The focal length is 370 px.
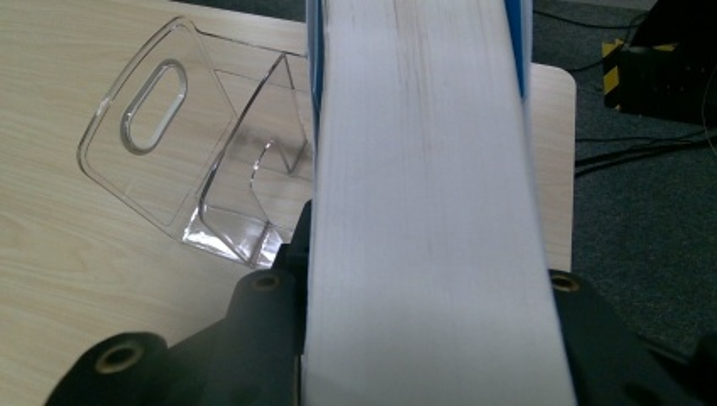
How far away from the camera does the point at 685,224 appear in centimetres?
108.2

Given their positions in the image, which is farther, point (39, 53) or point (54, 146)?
point (39, 53)

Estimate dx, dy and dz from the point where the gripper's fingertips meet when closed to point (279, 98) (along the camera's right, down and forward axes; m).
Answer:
(-0.072, -0.090, 0.185)

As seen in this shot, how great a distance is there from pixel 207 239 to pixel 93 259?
109mm

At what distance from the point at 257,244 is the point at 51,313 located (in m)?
0.192

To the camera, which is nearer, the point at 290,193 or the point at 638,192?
the point at 290,193

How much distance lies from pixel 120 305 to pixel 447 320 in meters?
0.357

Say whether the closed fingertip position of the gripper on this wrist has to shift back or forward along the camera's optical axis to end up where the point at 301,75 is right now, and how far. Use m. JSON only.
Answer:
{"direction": "forward", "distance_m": 0.189}

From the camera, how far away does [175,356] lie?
0.067 m

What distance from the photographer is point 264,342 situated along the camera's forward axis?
0.063m

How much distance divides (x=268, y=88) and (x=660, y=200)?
131.0 cm

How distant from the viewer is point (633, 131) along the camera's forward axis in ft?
4.065

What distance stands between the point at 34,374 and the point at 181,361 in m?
0.359

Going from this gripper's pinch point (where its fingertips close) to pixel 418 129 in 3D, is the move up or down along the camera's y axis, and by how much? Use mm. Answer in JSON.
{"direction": "up", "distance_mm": 23}

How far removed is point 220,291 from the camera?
0.330m

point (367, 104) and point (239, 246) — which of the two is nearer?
point (367, 104)

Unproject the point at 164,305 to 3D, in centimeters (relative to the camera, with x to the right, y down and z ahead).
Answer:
(-17.3, 9.2, 32.7)

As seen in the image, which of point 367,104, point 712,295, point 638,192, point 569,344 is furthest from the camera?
point 638,192

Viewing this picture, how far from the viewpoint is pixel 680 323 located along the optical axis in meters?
0.965

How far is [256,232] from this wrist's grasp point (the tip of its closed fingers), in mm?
244

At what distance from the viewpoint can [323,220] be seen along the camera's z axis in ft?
0.239

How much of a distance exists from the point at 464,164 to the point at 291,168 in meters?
0.310

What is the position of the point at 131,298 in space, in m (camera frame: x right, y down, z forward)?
(-0.205, 0.087, 0.330)

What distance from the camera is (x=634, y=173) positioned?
1164 mm

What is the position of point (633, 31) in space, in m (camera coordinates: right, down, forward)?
(1.119, -0.695, 1.481)

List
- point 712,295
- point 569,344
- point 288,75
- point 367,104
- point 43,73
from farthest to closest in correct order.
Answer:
point 712,295
point 43,73
point 288,75
point 367,104
point 569,344

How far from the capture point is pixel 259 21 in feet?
1.593
